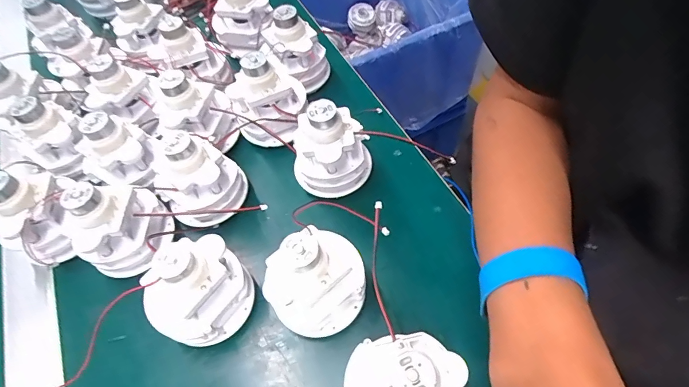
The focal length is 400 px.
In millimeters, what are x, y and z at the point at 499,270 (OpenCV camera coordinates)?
(92, 46, 240)

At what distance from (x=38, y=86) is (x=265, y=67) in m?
0.252

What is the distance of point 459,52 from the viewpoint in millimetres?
824

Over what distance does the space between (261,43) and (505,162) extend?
12.14 inches

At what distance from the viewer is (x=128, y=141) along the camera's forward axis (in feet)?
1.149

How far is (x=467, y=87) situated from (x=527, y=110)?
0.685m

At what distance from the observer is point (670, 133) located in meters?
0.211

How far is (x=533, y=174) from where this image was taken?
26.7 cm

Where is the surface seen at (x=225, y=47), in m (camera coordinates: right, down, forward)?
(-0.137, -0.168, 0.466)

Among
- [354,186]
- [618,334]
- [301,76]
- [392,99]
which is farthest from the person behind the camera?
[392,99]

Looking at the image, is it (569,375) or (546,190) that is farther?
(546,190)

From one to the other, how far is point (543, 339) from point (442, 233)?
5.96 inches

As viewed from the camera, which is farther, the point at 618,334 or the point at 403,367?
the point at 618,334

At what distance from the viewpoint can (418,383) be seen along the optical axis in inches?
8.12

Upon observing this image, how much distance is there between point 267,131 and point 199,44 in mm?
123

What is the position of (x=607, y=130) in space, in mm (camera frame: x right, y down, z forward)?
(159, -38, 244)

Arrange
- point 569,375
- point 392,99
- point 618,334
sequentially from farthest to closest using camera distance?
point 392,99
point 618,334
point 569,375

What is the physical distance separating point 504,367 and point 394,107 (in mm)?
677

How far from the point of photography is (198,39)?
1.359 feet

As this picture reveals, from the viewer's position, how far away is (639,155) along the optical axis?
0.232 m

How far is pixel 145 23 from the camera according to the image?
44.7 cm

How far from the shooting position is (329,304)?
0.964ft
